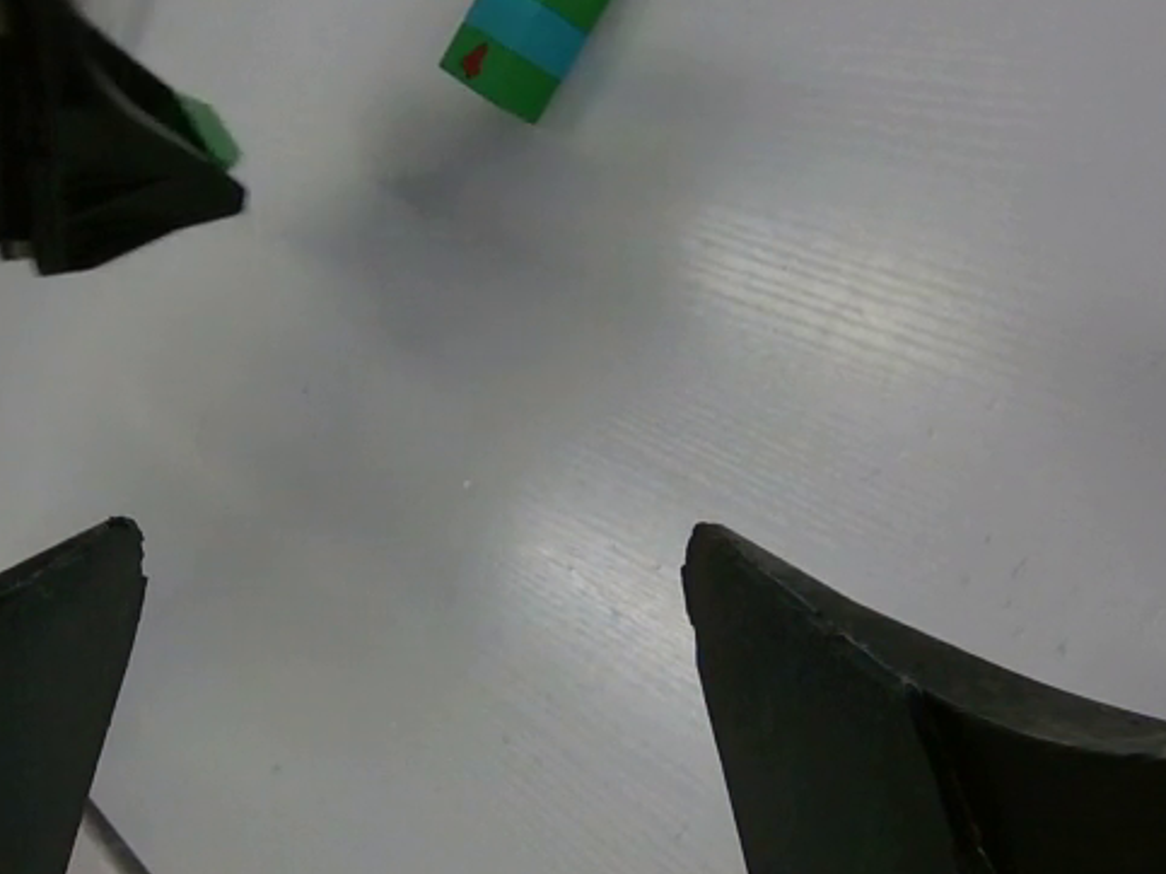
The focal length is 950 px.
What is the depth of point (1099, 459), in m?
0.249
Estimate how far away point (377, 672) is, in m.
0.410
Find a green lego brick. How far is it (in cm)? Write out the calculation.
Location: (508, 80)
Endpoints: (452, 46), (546, 104)
Size in the image = sqrt((546 - 452)^2 + (104 - 46)^2) = 110 px
True size ≈ 4.2 cm
Distance = focal length * true size / size in the image = 950 * 4.2 / 110 = 36.3 cm
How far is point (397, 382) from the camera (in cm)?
41.3
